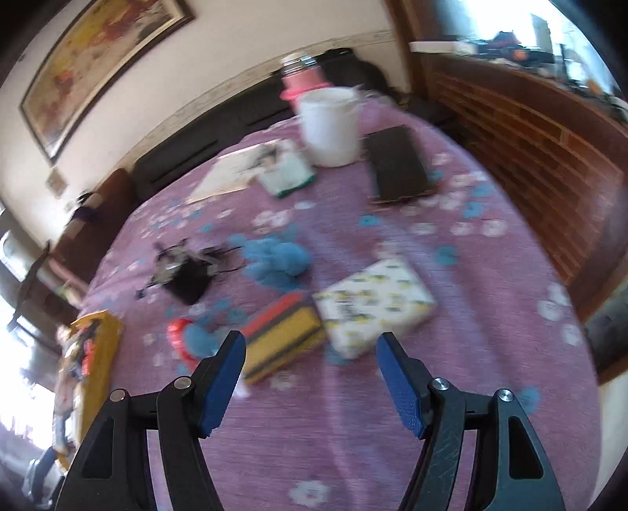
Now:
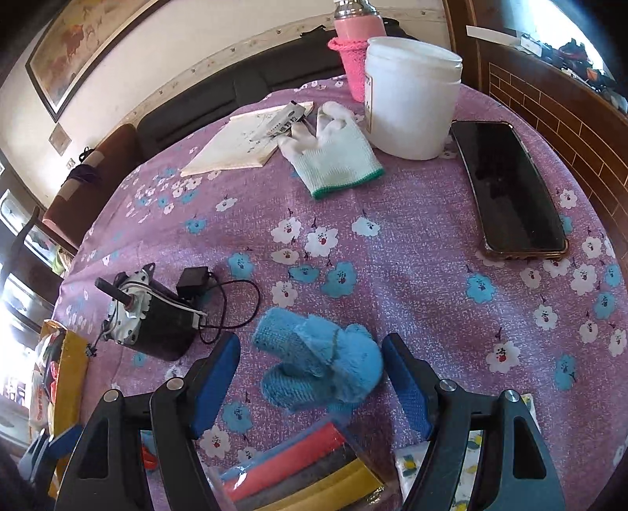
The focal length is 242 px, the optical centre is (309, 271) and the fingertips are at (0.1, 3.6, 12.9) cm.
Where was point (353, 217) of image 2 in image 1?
[296, 202]
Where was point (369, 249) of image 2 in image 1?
[304, 214]
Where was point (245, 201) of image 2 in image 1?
[237, 209]
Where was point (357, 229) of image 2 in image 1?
[297, 207]
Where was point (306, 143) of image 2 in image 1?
[271, 169]
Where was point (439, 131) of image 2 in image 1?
[349, 145]
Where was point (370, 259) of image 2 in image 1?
[305, 219]
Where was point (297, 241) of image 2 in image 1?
[266, 222]
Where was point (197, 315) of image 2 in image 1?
[211, 267]
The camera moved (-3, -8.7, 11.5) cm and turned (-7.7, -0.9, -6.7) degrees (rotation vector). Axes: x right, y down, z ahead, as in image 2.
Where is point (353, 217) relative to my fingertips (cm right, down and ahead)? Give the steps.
Same point in image 1: (296, 202)
Lens distortion: small
With the camera's turn undone = (296, 202) rotated by (7.7, 0.9, 6.7) degrees = (310, 164)
Parallax in y = 164 - 217 = -53 px
Pixels from centre = 164 - 271 = -107 px
Depth = (focal length * move down - pixels from centre * move ahead) / parallax = (242 * (-8.7) - (-107) * 11.5) / (-53) = (-2105.4 - (-1230.5)) / (-53) = -874.9 / (-53) = 16.5 cm
Right of the camera = (x - centre x) * depth / focal length = (353 - 309) * 16.5 / 242 = 3.0 cm
Down from the camera = (y - centre y) * depth / focal length = (217 - 271) * 16.5 / 242 = -3.7 cm
From the fingertips = (right, down, depth) - fingertips = (3.0, -3.7, 16.5) - (0.1, 3.6, 12.9) = (2.9, -7.3, 3.6) cm
Between the fingers? no
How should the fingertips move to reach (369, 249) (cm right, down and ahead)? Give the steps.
Same point in image 1: (304, 214)
Lens distortion: small
With the camera's turn undone = (304, 214) rotated by (7.7, 0.9, 6.7) degrees = (317, 178)
Parallax in y = 178 - 249 = -71 px
Pixels from centre = 178 - 271 = -93 px
Depth = (focal length * move down - pixels from centre * move ahead) / parallax = (242 * (-8.7) - (-93) * 11.5) / (-71) = (-2105.4 - (-1069.5)) / (-71) = -1035.9 / (-71) = 14.6 cm
Right of the camera = (x - centre x) * depth / focal length = (369 - 309) * 14.6 / 242 = 3.6 cm
Down from the camera = (y - centre y) * depth / focal length = (249 - 271) * 14.6 / 242 = -1.3 cm
From the fingertips = (right, down, depth) - fingertips = (3.6, -1.3, 14.6) - (0.1, 3.6, 12.9) = (3.5, -4.9, 1.7) cm
Between the fingers? no
